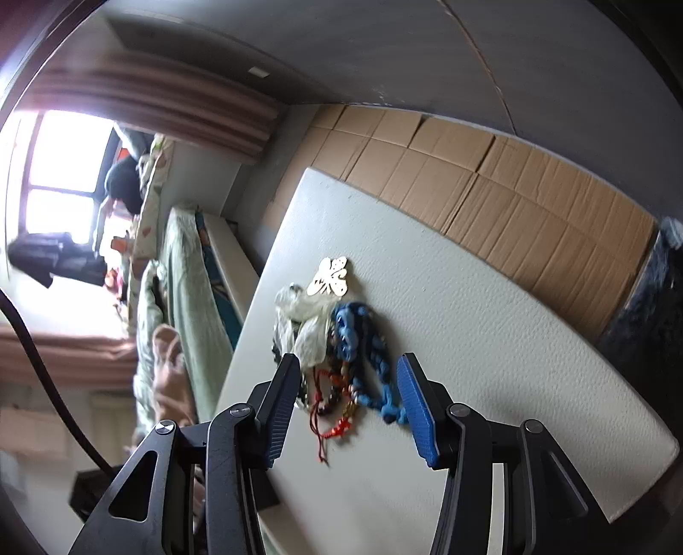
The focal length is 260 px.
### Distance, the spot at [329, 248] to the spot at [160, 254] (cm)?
154.7 centimetres.

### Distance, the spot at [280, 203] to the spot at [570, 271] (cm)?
116.8 centimetres.

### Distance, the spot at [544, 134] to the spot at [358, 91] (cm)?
63.3 centimetres.

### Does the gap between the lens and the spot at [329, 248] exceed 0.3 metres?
No.

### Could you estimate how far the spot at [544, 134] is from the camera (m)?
0.359 metres.

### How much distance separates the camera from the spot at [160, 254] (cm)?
128.1 centimetres.

